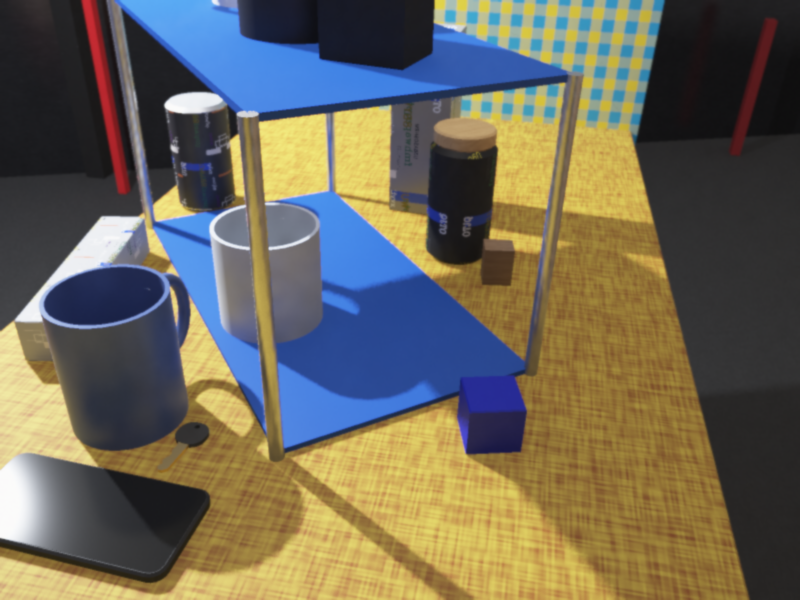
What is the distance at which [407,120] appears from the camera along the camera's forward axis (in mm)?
796

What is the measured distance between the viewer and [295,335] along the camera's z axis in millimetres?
612

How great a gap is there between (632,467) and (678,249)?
86.11 inches

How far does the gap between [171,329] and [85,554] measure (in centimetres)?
15.1

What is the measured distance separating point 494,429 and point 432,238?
288 millimetres

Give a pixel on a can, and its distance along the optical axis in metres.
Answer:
[201,151], 0.797 metres

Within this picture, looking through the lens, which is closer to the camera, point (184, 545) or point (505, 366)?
point (184, 545)

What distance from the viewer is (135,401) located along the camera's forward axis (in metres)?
0.486

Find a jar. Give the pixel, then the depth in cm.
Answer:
[460, 189], 69.5 cm

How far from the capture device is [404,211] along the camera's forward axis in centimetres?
85.3

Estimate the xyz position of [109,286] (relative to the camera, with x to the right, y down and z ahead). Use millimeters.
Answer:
(-210, -10, 522)

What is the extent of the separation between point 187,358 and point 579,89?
368 millimetres

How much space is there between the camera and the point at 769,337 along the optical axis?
2.054 meters

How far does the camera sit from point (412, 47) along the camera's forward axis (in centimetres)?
46.6

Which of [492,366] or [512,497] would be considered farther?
[492,366]

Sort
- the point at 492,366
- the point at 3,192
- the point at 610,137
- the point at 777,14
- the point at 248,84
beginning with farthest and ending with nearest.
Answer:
the point at 777,14
the point at 3,192
the point at 610,137
the point at 492,366
the point at 248,84

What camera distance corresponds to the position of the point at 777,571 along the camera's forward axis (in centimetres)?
136.9

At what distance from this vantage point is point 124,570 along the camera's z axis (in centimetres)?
41.0

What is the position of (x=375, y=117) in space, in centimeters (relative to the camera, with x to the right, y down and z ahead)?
(-3.9, -29.4, 116.2)
